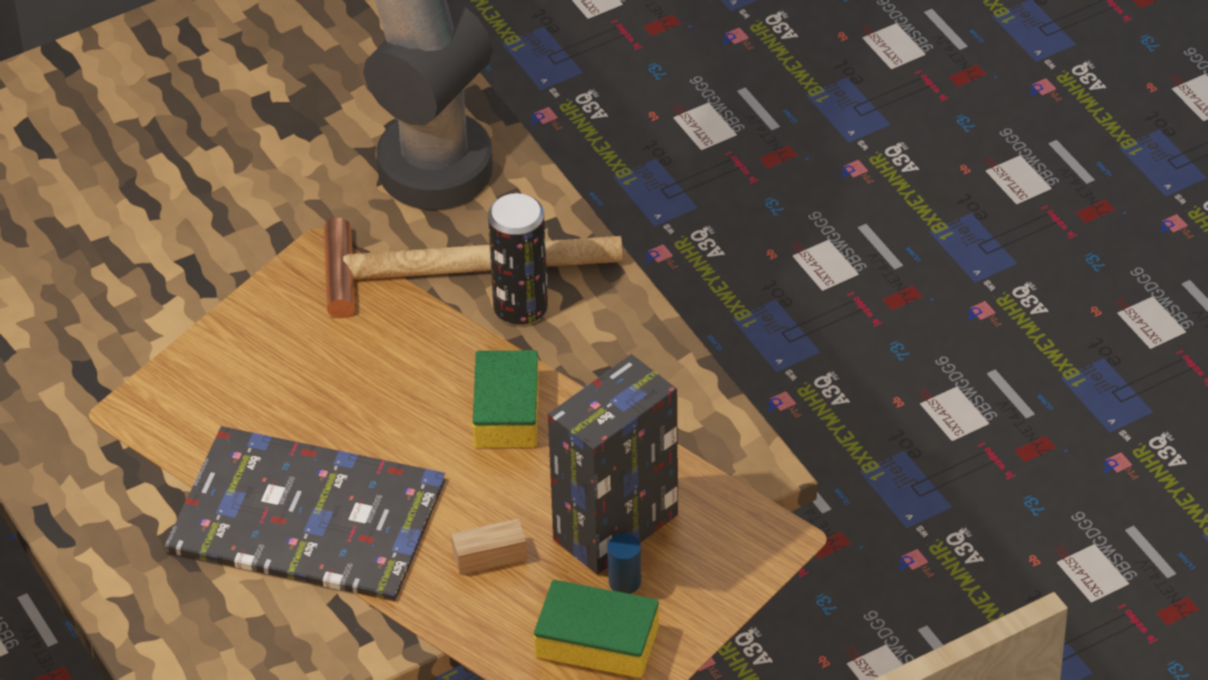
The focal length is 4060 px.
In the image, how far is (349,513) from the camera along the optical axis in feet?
12.22

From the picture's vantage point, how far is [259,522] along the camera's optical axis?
3720 mm

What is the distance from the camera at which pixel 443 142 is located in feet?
13.02

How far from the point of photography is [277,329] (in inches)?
153.44

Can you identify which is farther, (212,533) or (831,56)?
(831,56)

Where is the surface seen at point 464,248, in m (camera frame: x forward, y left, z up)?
(3.932, 0.135, 0.089)

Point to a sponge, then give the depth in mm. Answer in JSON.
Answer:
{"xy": [596, 628], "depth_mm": 3595}

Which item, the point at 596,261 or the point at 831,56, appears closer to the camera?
the point at 596,261

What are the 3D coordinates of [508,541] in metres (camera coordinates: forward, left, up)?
(3.677, 0.086, -0.183)

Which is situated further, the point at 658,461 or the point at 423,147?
the point at 423,147

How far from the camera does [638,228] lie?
4.82m

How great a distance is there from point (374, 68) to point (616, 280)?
0.31 m

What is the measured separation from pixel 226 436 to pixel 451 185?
368 mm

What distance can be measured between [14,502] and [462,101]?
596mm

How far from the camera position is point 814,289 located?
186.96 inches

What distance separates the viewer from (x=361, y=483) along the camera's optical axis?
3.75 metres

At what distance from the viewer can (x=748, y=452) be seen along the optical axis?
3.78m

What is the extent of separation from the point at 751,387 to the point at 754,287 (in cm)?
15.8
